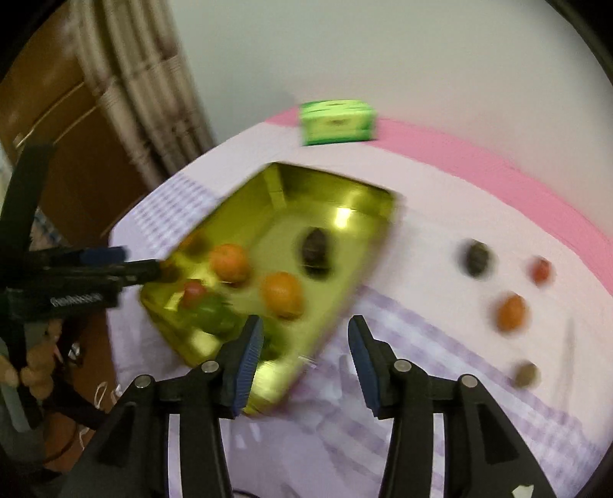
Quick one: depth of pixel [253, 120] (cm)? ~76.9 cm
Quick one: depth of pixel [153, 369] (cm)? ~18.6 cm
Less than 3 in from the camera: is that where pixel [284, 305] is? Nope
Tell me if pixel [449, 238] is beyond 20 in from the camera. Nope
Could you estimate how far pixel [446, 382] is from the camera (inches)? ~2.6 in
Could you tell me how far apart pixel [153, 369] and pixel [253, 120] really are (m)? ~0.867 m
